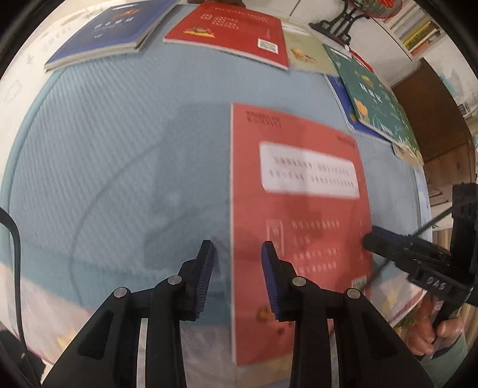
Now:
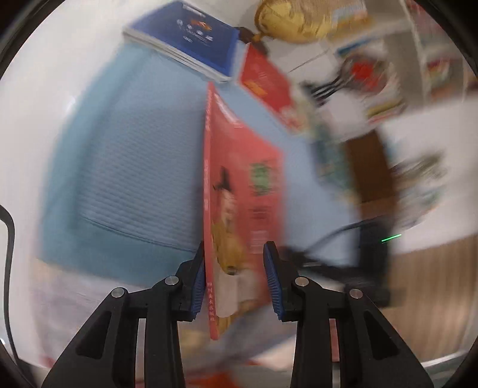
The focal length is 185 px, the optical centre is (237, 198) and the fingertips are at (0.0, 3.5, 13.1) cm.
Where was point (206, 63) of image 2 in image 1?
[113, 44]
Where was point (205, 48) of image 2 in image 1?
[119, 31]
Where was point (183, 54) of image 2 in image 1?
[90, 51]
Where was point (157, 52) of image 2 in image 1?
[70, 65]
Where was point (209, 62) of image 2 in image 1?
[117, 41]
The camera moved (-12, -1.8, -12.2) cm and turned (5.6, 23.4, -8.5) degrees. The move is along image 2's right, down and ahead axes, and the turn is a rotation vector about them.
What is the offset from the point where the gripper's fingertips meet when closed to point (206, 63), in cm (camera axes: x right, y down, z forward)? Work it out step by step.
Same point in image 1: (113, 44)
Lens distortion: too large to triangulate
Depth by eye ≈ 19.7 cm
Right of the camera ≈ -4.1 cm
Down from the camera ≈ -18.2 cm
From the fingertips = (right, down, depth) - fingertips = (-4.1, -18.2, 19.7) - (0.0, 3.5, 13.1) = (-4.1, -21.7, 6.6) cm
Is that point where the fingertips would close? no
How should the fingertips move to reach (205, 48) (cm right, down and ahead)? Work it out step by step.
Same point in image 1: (119, 31)
Lens distortion: too large to triangulate
Depth by eye ≈ 20.2 cm
Right of the camera ≈ -4.6 cm
Down from the camera ≈ -22.1 cm
From the fingertips = (right, down, depth) - fingertips = (-4.6, -22.1, 20.2) - (0.0, 3.5, 13.1) = (-4.6, -25.6, 7.1) cm
Is that point where the fingertips would close? no
